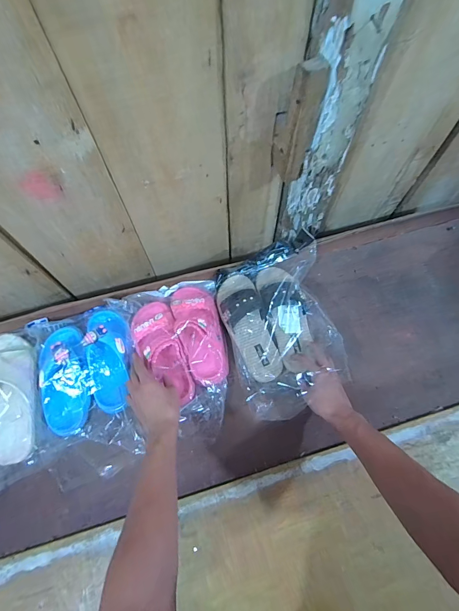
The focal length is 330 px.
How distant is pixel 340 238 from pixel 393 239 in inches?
5.50

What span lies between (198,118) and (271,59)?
0.12m

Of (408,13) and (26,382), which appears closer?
(408,13)

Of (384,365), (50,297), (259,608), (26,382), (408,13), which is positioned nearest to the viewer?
(408,13)

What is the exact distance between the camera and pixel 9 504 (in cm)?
59.7

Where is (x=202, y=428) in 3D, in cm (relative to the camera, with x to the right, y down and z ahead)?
(-5.1, 23.9, 63.6)

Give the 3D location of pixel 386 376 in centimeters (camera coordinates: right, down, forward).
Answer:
(32.5, 14.8, 68.1)

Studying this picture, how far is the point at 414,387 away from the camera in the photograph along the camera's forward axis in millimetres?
672

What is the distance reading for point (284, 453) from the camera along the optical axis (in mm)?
633

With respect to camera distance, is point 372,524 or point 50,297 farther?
point 50,297

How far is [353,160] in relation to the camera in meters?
0.65

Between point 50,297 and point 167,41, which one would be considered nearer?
point 167,41

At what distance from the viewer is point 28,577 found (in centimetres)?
55.4

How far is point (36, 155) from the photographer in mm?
461

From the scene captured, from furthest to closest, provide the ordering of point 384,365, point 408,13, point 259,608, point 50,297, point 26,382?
1. point 50,297
2. point 384,365
3. point 26,382
4. point 259,608
5. point 408,13

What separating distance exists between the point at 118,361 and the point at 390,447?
0.49 meters

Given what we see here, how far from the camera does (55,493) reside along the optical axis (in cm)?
59.5

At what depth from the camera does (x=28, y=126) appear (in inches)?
16.78

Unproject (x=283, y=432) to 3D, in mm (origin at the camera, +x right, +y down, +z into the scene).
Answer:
(106, 250, 648)

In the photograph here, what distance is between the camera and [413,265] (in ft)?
2.53

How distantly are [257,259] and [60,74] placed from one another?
461mm

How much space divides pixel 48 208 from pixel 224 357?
1.350 feet

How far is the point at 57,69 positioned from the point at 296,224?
0.52 m
